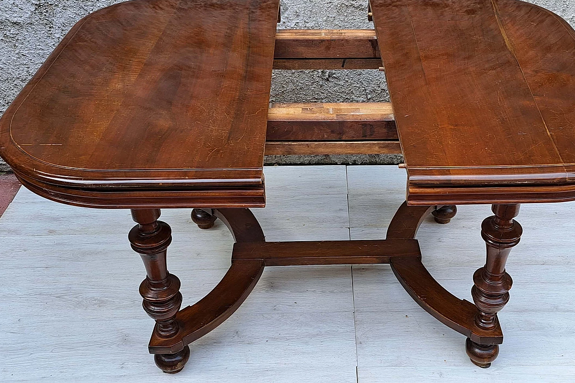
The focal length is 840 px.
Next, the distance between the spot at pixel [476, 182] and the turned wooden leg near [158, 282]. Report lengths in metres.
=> I'd say 0.98 m.
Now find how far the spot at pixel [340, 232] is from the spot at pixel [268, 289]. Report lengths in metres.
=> I get 0.43 m.
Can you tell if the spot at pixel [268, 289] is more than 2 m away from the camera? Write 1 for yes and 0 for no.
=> 1
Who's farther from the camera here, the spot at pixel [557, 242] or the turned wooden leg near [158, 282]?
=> The spot at pixel [557, 242], I'd say.
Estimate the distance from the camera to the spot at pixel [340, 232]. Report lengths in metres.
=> Somewhere near 3.23 m.
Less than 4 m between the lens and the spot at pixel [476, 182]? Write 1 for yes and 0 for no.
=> 1
